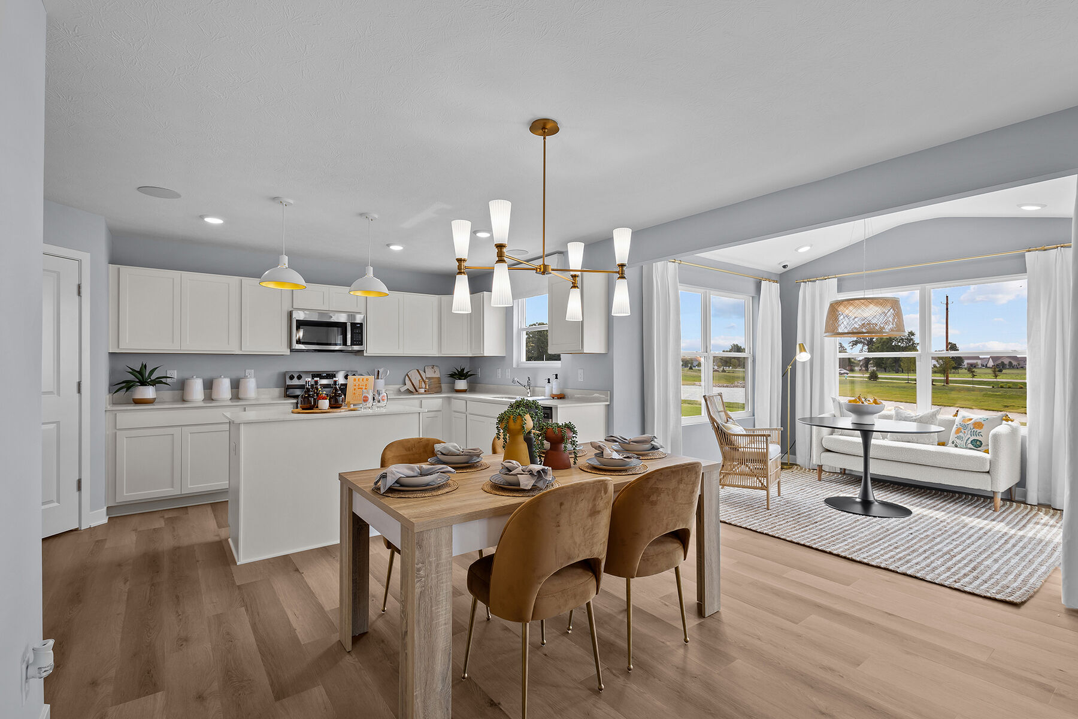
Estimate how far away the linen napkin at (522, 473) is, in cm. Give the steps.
Edges: (500, 470), (551, 480)
Real span ≈ 21.9 cm
Span in pixels = sqrt((551 - 500)^2 + (480 - 470)^2) = 52 px
Focal length ≈ 510 px
Distance from the camera = focal length * real span / span in pixels = 510 * 21.9 / 52 = 214.8 cm
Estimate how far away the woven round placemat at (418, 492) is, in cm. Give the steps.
Edges: (382, 495), (458, 485)
Real span ≈ 30.3 cm
Span in pixels = sqrt((458 - 382)^2 + (495 - 485)^2) = 77 px
Distance from the camera = focal length * real span / span in pixels = 510 * 30.3 / 77 = 200.7 cm
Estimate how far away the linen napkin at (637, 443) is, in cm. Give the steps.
Edges: (607, 442), (658, 440)
Real span ≈ 27.8 cm
Span in pixels = sqrt((658 - 607)^2 + (442 - 440)^2) = 51 px
Distance from the camera = focal length * real span / span in pixels = 510 * 27.8 / 51 = 278.0 cm
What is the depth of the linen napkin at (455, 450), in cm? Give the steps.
Edges: (434, 450), (482, 450)
Real span ≈ 24.1 cm
Span in pixels = 482 - 434 = 48 px
Distance from the camera = focal length * real span / span in pixels = 510 * 24.1 / 48 = 256.1 cm
